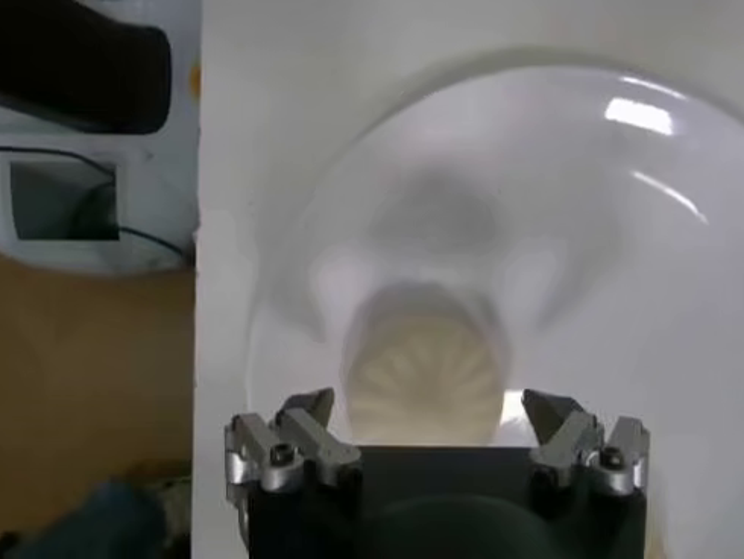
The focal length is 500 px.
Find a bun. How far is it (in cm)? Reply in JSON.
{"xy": [427, 368], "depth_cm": 26.1}
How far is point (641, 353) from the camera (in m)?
0.27
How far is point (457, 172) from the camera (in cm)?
25.8
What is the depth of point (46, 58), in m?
0.63
